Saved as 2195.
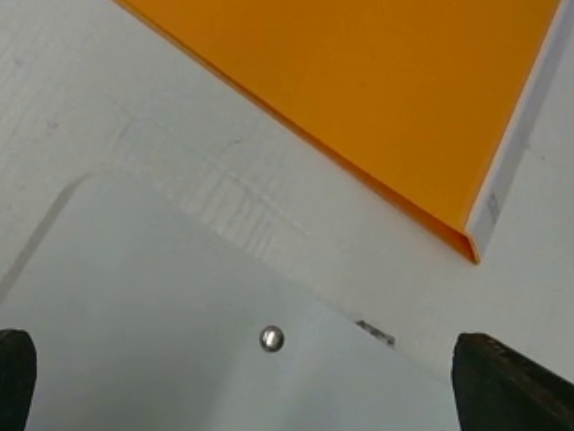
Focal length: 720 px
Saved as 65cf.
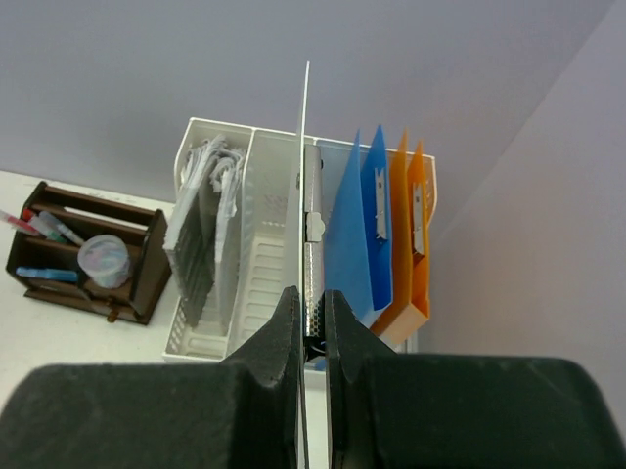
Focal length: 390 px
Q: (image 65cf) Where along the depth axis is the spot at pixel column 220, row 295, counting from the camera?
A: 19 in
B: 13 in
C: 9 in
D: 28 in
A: A
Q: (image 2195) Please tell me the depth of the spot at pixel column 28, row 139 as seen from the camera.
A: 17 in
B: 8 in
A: B
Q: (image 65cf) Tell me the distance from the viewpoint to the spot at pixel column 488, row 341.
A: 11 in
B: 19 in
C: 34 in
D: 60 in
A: B
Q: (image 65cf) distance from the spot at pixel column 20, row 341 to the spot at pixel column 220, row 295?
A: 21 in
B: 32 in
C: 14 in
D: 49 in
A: C
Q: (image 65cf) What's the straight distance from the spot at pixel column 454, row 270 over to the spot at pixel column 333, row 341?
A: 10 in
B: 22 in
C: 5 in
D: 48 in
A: B
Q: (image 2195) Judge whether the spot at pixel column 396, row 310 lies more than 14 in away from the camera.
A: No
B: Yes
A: A
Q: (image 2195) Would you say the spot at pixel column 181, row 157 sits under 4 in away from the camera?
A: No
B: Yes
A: A
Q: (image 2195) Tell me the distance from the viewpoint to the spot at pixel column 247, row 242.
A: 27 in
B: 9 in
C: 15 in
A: B
